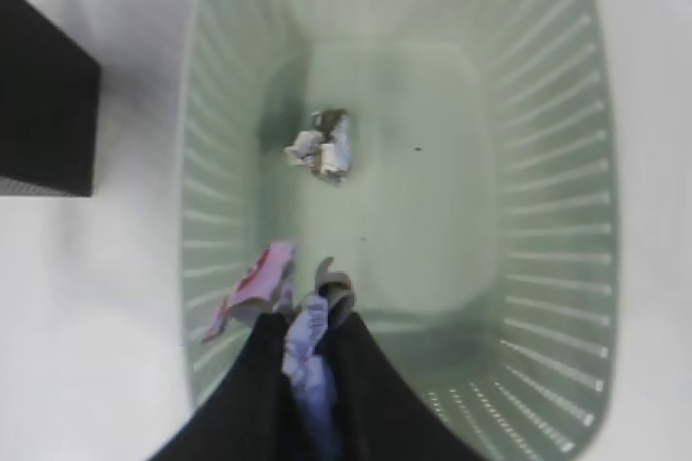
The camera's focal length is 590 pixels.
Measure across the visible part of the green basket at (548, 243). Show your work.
Physical size ≈ 15.7 cm
Opposite edges: (181, 212), (617, 212)
Size in the image = 617 - 181 = 436 px
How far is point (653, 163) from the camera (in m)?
0.301
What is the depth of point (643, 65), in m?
0.306
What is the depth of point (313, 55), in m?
0.307
